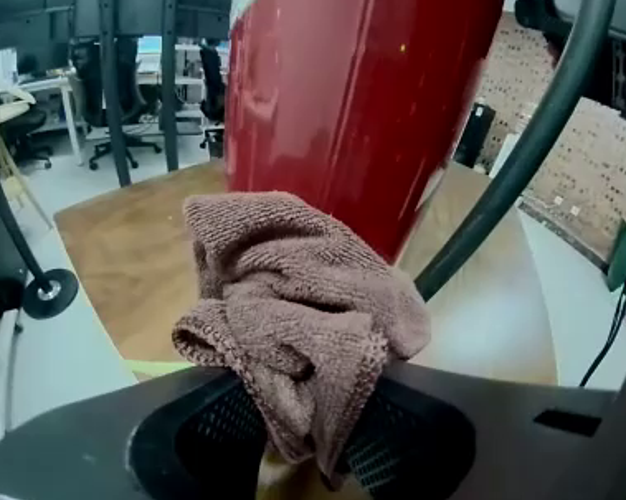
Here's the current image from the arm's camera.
[INFO] farther from camera (the spot at [339, 287] vs the spot at [157, 238]): spot at [157, 238]
[INFO] distance camera to the cloth seen at [301, 299] (metres): 0.091
[INFO] measured depth of the spot at [288, 228] (metres): 0.093
[INFO] the spot at [514, 342] distance from lens (metres): 0.250
